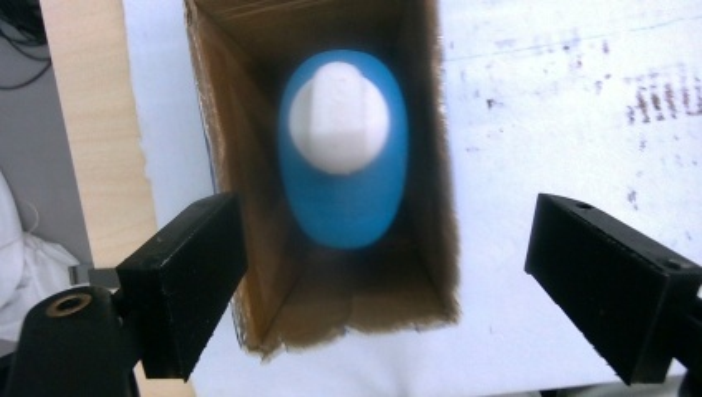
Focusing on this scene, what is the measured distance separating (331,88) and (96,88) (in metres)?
0.311

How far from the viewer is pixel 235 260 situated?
0.309ft

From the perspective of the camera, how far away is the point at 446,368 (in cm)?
31.6

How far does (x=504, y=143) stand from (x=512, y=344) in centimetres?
17.6

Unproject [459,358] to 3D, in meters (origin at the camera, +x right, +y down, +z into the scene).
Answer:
(0.097, 0.141, 0.315)

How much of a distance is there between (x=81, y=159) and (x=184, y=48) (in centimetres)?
14.2

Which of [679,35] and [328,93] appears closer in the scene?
[328,93]

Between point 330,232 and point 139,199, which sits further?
point 139,199

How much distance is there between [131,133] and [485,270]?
1.101 ft

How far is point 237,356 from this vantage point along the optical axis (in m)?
0.322

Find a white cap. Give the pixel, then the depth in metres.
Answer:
(343, 116), 0.112 metres

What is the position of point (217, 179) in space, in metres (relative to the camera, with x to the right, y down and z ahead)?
(-0.056, -0.008, 0.152)

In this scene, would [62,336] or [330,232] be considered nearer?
[62,336]

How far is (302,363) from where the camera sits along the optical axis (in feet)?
1.049

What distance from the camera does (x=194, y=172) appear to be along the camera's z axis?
312 mm

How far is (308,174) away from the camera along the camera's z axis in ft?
0.410

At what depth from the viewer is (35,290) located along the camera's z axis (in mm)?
932

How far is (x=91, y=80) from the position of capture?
0.319 metres
